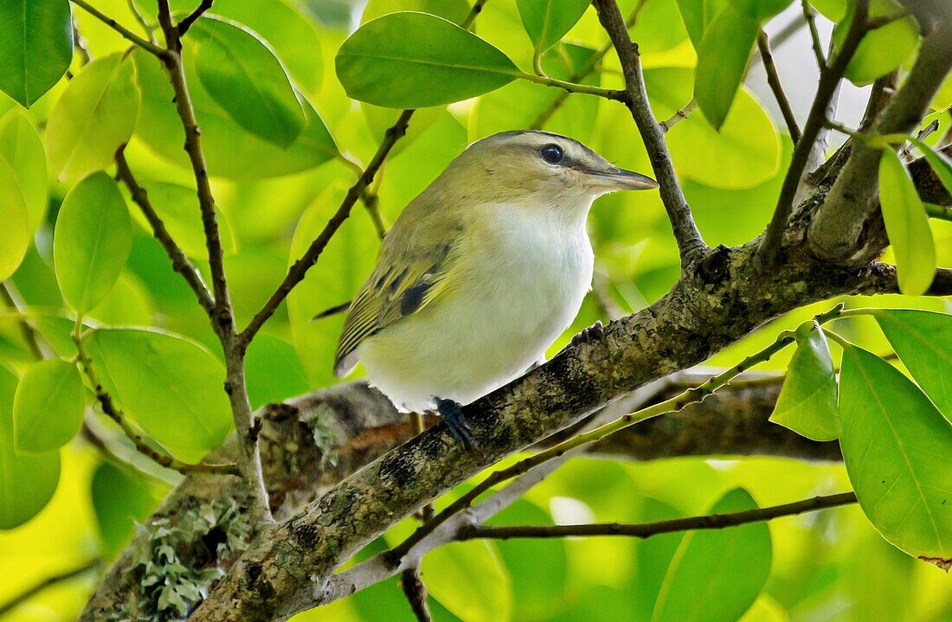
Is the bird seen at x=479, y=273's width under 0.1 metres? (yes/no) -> yes
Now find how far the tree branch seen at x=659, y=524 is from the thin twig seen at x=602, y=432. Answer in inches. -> approx. 1.0 inches
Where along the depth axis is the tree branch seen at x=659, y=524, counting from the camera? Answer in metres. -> approx. 0.265 metres
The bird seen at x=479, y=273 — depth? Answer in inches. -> approx. 11.4 inches
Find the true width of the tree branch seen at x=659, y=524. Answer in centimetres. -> approx. 0.2 centimetres
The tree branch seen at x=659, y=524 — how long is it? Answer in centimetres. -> approx. 7.6 centimetres
